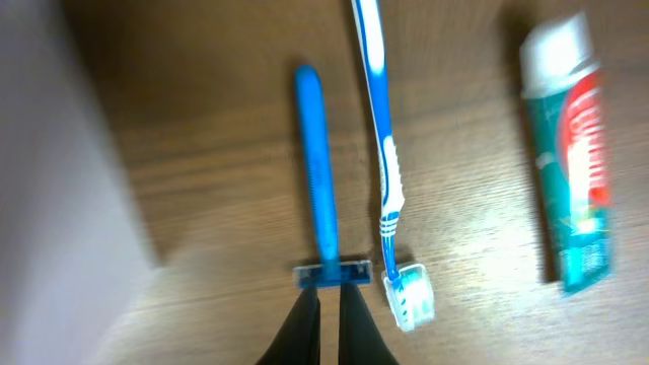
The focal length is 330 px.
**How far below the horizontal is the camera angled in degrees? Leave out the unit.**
71

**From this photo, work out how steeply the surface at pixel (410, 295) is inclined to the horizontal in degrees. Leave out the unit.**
9

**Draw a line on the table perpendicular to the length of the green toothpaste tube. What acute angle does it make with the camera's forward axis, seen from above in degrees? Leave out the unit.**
70

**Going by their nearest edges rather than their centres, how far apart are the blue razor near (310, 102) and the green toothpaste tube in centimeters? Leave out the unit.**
8.6

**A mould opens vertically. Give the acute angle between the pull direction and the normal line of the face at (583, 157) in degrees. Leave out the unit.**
5

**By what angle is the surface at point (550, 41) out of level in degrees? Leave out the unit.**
21

